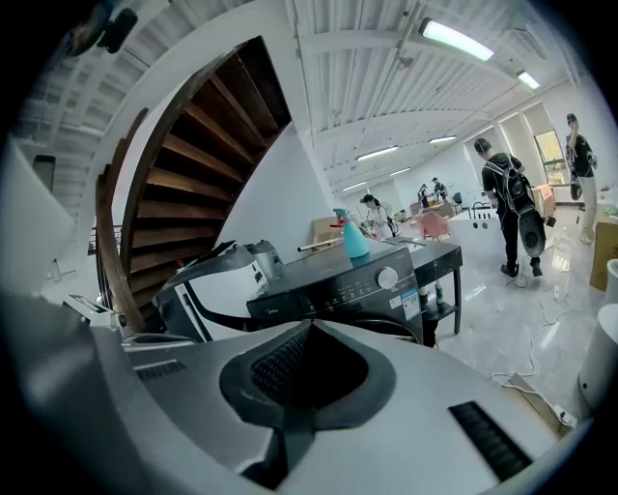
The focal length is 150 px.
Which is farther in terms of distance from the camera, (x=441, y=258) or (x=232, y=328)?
(x=441, y=258)

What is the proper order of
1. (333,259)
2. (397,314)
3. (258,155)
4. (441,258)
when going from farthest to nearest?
(258,155) > (441,258) > (333,259) > (397,314)

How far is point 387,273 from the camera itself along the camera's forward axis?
1.324 feet

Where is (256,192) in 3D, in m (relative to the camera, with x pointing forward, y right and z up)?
(1.782, -0.728, 0.733)

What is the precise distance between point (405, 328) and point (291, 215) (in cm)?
170.2

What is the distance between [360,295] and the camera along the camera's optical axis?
0.43 metres

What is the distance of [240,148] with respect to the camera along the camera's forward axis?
138.0cm

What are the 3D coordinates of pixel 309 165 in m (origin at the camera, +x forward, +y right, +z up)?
(1.795, -0.031, 1.106)

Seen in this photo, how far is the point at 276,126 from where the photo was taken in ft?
4.94

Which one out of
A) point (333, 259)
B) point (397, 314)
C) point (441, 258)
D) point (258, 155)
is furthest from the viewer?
point (258, 155)

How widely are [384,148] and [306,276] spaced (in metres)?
4.54

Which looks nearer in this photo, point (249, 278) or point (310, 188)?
point (249, 278)

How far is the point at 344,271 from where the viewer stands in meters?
0.43

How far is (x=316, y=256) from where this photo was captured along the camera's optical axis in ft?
2.80

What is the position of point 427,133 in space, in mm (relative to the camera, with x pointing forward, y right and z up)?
(2909, 3365, 3344)

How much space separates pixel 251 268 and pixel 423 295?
5.047ft

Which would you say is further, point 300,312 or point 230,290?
point 230,290

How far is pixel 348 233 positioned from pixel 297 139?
1.90m

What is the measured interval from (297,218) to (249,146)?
1.10 meters

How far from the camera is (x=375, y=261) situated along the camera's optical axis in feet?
1.38

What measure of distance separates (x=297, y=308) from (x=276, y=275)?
1.170ft

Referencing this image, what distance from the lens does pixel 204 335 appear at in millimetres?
612

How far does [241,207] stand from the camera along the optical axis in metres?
1.80
